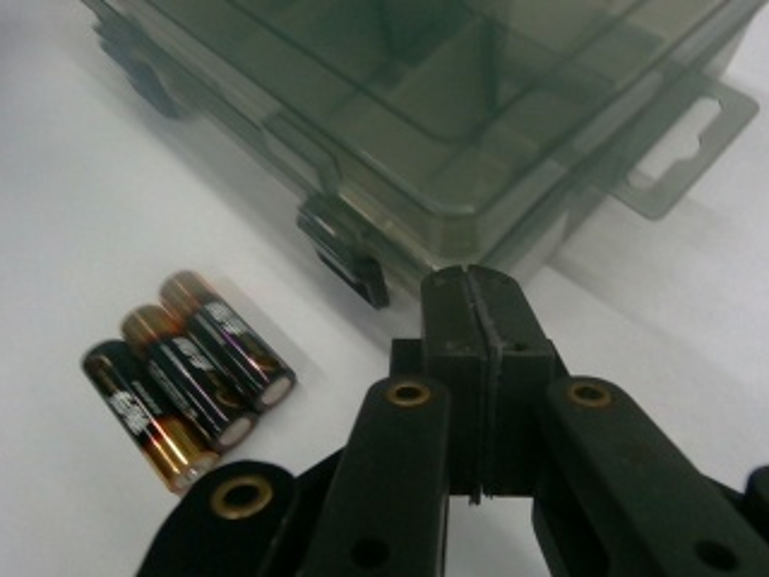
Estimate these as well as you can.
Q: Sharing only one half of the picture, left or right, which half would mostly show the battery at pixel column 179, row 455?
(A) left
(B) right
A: A
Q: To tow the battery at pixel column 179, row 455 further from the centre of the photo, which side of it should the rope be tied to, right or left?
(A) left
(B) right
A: A
